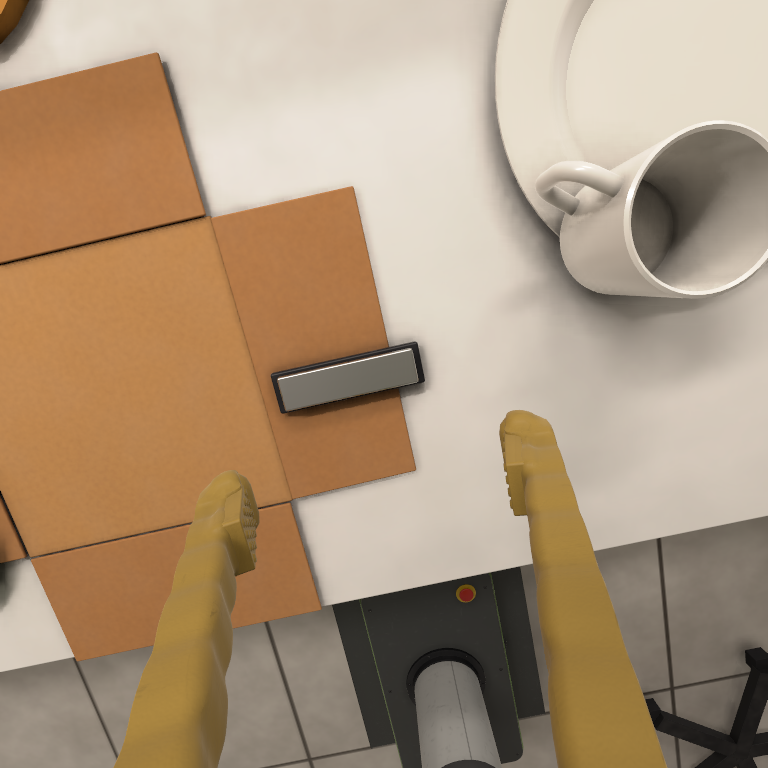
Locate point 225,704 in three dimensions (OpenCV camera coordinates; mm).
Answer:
(-30, 62, 83)

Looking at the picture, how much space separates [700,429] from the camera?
0.373m

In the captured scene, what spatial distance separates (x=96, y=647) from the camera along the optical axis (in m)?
0.397

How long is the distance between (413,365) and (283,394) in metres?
0.104

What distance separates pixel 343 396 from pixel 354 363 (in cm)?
2.8

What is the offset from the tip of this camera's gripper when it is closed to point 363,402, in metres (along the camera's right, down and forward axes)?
(-0.014, -0.018, 0.187)

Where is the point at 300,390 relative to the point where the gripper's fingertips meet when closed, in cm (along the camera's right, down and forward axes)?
(-6.2, -2.8, 16.5)

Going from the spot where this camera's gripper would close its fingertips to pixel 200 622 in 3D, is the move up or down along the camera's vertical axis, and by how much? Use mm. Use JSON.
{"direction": "down", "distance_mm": 17}

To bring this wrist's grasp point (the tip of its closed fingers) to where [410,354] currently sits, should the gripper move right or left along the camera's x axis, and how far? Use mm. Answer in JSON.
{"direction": "right", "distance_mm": 23}

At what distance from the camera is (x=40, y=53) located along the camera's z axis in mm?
304

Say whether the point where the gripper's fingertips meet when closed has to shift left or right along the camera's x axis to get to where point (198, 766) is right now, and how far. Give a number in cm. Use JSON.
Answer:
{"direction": "left", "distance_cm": 2.4}

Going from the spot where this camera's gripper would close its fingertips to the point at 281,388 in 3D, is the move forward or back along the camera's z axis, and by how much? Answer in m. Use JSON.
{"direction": "forward", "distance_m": 0.164}

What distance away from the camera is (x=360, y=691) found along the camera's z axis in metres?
1.180

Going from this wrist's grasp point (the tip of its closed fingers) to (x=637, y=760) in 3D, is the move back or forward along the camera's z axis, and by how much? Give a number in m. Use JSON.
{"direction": "back", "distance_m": 0.120}

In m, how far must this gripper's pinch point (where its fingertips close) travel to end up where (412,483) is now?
0.215

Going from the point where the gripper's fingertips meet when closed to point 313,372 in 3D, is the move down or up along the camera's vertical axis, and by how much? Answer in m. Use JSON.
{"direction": "up", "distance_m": 0.042}

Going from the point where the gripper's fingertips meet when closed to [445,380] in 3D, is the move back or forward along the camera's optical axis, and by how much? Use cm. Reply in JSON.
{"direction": "forward", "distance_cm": 18.8}

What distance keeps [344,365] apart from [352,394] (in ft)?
0.078

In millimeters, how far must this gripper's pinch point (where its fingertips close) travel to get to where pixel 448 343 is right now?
202

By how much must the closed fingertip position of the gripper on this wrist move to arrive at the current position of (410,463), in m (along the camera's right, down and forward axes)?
(0.025, 0.035, 0.200)
